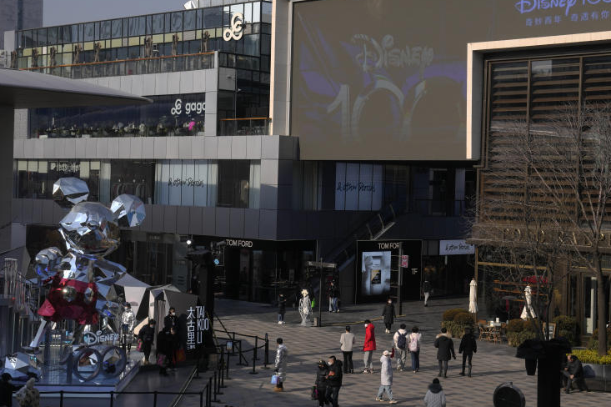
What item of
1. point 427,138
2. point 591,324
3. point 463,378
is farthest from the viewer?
point 427,138

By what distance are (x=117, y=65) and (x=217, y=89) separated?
9.16 metres

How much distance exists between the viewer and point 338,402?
23737 mm

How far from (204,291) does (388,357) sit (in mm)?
7487

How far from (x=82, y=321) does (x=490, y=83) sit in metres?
19.4

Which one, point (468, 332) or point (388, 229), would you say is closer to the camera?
point (468, 332)

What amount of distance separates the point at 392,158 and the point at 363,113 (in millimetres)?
2834

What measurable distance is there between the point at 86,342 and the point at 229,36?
2895 centimetres

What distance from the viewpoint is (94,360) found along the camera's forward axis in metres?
24.3

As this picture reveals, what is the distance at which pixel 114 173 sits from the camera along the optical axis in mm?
53993

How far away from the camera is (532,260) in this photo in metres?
32.4

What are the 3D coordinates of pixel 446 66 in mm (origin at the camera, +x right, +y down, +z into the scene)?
(6097, -5935, 39943)

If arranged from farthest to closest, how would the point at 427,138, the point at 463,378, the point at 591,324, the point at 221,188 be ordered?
the point at 221,188 > the point at 427,138 > the point at 591,324 > the point at 463,378

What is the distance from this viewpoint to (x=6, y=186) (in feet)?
119

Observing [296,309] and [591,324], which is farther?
[296,309]

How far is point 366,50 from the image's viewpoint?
4360 cm

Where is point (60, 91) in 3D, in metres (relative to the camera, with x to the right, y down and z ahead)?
(-8.24, -3.77, 31.22)

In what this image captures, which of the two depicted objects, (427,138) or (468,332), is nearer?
(468,332)

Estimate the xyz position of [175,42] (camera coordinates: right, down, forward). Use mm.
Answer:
(-7653, -9446, 54529)

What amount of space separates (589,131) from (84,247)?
1807 centimetres

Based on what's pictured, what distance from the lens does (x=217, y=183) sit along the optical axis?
48.5m

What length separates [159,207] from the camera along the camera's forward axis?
168 ft

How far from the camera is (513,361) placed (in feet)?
102
